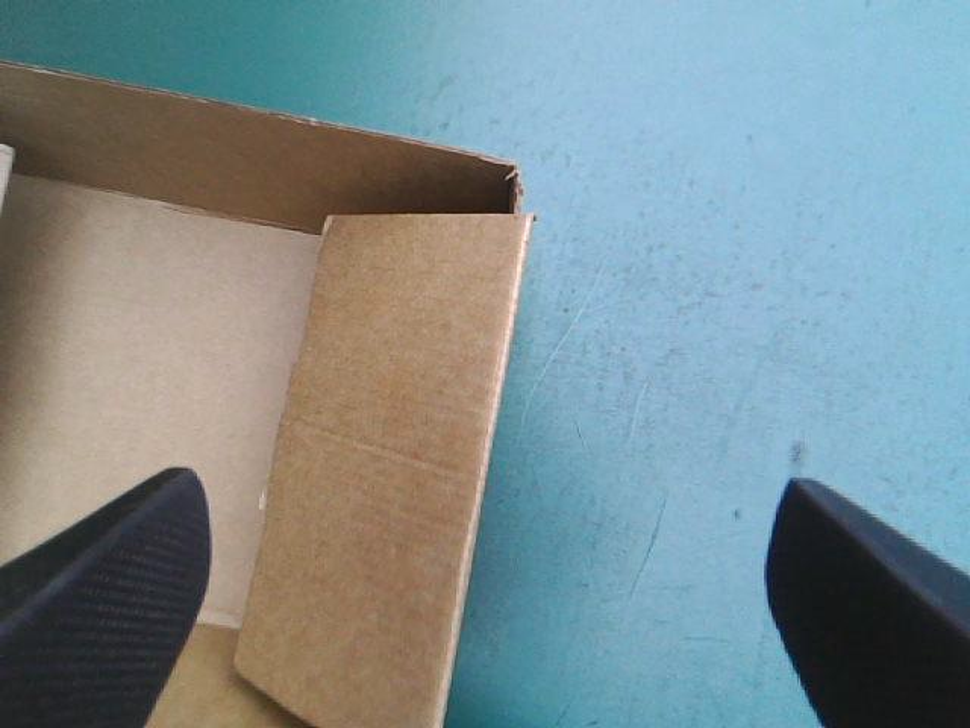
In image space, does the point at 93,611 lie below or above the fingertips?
below
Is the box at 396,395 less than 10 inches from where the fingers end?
yes
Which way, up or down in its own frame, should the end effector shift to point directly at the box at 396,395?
down
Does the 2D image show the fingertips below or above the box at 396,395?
below
